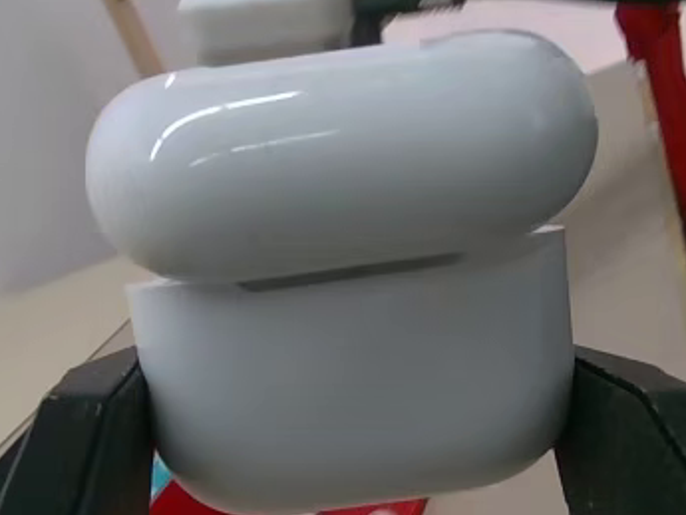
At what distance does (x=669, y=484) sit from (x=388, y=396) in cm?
2.9

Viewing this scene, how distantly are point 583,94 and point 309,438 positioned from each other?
4.5cm

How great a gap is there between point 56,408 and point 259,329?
0.073ft

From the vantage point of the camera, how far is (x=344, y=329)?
0.08m

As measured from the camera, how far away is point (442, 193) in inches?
2.95

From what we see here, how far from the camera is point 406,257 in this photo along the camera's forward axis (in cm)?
8.1

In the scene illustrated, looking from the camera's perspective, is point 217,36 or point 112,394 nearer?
point 112,394

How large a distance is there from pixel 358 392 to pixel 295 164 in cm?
2.7

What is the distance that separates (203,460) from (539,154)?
1.88 inches

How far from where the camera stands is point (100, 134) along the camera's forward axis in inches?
2.97

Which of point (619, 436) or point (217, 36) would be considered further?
point (217, 36)

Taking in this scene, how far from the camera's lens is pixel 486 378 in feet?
0.28

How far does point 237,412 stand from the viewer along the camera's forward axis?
0.273 feet

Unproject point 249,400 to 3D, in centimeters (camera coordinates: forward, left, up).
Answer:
(8.3, 1.0, -1.6)

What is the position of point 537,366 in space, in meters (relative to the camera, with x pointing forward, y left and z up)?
(0.086, -0.021, -0.012)

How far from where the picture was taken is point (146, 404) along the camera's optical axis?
3.42 inches

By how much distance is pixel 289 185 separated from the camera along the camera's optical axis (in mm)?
72

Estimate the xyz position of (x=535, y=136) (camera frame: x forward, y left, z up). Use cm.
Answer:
(7.6, -1.8, 1.1)

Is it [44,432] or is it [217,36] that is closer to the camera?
[44,432]

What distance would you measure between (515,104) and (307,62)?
0.02 metres

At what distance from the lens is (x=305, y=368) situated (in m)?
0.08
